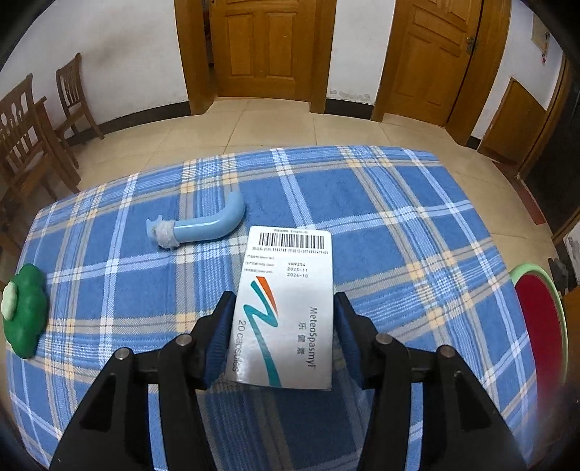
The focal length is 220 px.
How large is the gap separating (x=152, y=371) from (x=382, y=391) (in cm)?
7.9

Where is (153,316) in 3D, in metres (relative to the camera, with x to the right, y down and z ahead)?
(-0.083, 0.048, 0.115)

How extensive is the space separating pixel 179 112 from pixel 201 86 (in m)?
0.27

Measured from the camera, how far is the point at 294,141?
1166 mm

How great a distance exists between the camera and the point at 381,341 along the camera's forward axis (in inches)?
2.89

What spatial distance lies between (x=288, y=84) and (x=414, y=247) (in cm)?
171.2

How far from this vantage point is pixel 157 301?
0.12m

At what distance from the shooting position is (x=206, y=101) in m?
1.39

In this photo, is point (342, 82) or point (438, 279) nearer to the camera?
point (438, 279)

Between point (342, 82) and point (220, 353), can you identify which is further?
point (342, 82)

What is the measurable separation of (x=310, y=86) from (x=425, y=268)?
1691mm

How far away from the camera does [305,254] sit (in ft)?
0.39

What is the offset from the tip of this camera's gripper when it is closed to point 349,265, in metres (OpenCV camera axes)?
(0.040, -0.019, 0.008)

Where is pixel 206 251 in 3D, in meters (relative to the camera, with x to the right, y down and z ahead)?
(-0.054, 0.008, 0.142)

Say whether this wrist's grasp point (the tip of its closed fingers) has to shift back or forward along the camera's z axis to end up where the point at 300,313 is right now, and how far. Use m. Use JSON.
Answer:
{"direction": "back", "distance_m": 0.028}

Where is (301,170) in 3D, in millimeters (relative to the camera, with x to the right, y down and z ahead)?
(12, -61, 188)

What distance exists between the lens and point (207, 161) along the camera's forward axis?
0.20m

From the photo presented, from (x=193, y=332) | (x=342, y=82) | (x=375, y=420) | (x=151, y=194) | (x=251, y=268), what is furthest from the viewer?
(x=342, y=82)

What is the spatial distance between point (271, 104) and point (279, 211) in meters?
1.63

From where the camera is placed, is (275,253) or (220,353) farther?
(275,253)

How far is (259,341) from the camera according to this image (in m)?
0.10

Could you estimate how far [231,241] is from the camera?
0.15 meters

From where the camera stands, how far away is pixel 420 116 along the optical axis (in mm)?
1479

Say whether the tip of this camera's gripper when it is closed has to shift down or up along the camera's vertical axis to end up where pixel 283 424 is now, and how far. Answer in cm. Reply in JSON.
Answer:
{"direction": "down", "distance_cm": 6.2}

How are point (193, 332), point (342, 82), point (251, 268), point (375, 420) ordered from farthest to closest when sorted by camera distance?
point (342, 82), point (251, 268), point (193, 332), point (375, 420)

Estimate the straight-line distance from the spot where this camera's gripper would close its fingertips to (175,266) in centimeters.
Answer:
7.6

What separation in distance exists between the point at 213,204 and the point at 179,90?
1.65 m
